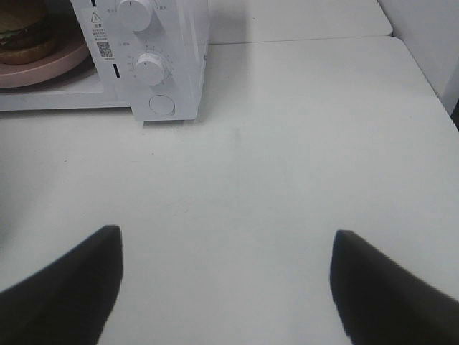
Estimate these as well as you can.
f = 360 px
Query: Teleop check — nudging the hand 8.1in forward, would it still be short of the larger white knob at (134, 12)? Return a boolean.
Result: True
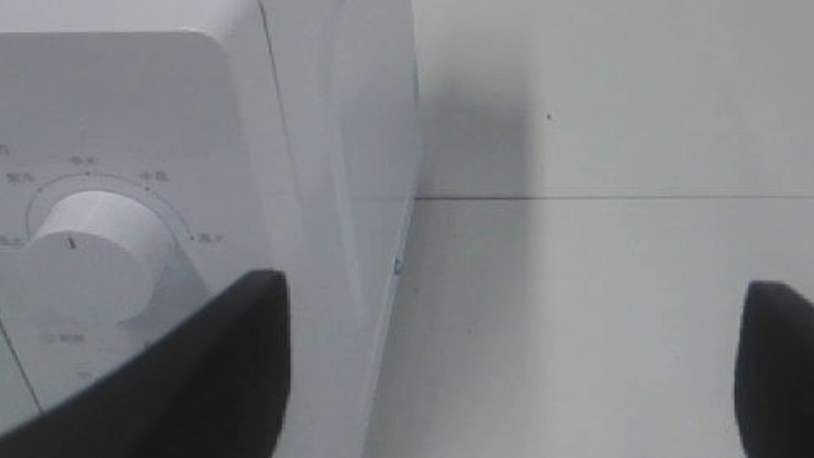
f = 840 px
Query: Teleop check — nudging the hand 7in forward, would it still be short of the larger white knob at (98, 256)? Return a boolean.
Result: False
